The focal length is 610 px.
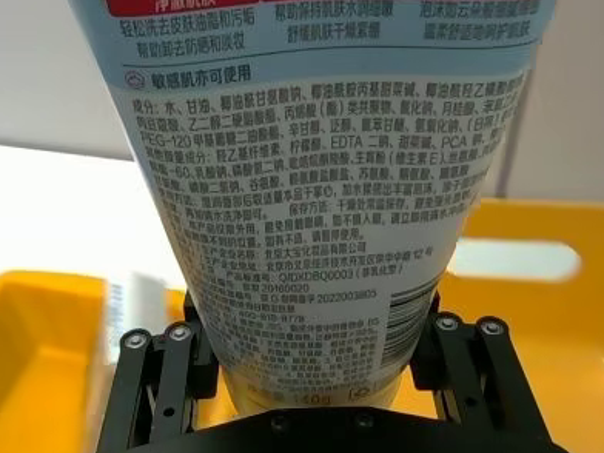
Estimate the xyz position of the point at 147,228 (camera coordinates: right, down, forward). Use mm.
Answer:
(-131, 2, 509)

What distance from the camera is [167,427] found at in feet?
0.429

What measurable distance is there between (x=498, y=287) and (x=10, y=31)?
0.440 m

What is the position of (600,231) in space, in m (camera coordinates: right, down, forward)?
(0.172, 0.003, 0.353)

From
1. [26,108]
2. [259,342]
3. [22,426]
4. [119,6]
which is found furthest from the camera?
[26,108]

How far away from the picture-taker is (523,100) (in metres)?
0.446

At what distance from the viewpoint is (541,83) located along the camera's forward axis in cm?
43.3

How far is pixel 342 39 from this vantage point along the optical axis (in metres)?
0.078

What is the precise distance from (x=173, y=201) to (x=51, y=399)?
0.345 m

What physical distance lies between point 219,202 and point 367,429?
0.181 feet

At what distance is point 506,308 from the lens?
399 mm

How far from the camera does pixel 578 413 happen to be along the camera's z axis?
0.384m

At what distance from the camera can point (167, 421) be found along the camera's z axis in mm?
133

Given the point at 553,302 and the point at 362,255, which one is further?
the point at 553,302

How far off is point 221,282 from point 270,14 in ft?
0.185

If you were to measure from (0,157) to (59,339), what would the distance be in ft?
0.858

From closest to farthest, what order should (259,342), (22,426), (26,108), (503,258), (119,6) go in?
(119,6), (259,342), (22,426), (503,258), (26,108)

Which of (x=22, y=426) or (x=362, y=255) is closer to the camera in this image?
(x=362, y=255)

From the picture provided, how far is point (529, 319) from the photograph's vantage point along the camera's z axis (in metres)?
0.403

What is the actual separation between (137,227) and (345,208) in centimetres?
43.7

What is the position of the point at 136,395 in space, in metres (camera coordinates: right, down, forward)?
(-0.038, 0.039, 0.142)

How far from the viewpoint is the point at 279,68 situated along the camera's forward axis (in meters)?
0.080
